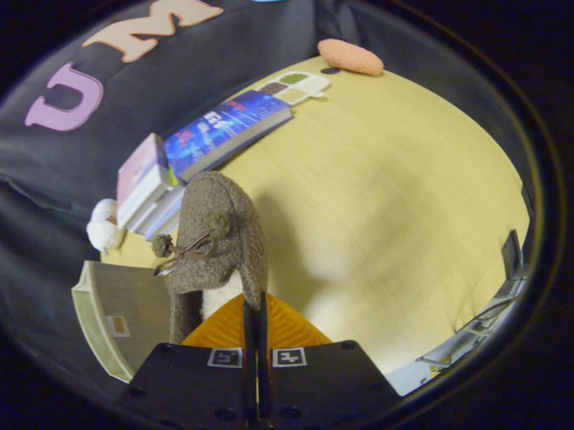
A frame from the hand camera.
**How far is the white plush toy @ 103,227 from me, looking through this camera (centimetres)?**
about 34.6cm

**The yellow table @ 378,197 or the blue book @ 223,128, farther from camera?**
the blue book

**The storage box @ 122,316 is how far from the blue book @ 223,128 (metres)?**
about 0.408m

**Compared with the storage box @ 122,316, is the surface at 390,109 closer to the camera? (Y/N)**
N

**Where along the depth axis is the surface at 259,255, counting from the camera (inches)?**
about 5.5in

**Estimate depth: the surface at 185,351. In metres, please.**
about 0.054m

